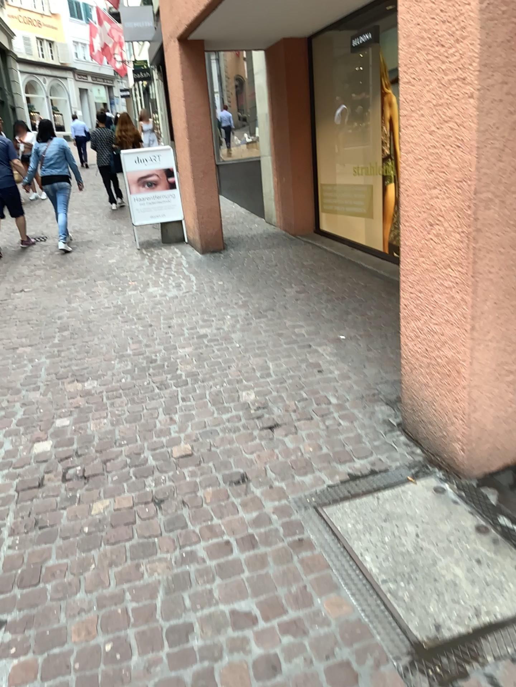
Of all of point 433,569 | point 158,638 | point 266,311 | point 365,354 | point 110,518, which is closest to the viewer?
point 158,638

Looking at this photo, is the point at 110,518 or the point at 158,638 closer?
the point at 158,638

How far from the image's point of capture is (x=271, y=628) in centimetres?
181

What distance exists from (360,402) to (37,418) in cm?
180

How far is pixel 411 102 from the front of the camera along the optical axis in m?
2.31

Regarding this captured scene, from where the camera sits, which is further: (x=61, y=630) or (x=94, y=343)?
(x=94, y=343)

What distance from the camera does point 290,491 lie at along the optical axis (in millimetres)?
2455

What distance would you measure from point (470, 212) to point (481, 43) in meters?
0.59

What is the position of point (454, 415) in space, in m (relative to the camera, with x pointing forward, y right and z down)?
(2.48, 0.86, 0.35)

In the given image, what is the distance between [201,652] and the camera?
1.74m

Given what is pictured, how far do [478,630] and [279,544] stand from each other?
2.40 feet

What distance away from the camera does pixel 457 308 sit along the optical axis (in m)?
2.34

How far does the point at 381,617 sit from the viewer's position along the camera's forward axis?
182cm

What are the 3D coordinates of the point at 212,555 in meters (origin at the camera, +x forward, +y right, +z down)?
(2.14, -0.17, 0.82)

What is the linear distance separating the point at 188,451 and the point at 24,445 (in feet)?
2.88

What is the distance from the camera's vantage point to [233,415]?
308 centimetres

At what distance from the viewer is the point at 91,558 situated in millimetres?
2164

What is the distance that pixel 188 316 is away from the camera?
4.52 meters

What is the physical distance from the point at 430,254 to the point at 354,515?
3.65ft

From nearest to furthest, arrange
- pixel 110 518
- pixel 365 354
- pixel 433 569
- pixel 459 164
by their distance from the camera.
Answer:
pixel 433 569, pixel 459 164, pixel 110 518, pixel 365 354

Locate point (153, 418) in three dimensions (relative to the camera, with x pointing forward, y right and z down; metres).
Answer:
(3.12, -0.57, 0.45)

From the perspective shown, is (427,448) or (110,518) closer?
(110,518)

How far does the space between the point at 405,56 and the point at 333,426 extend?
5.63 ft
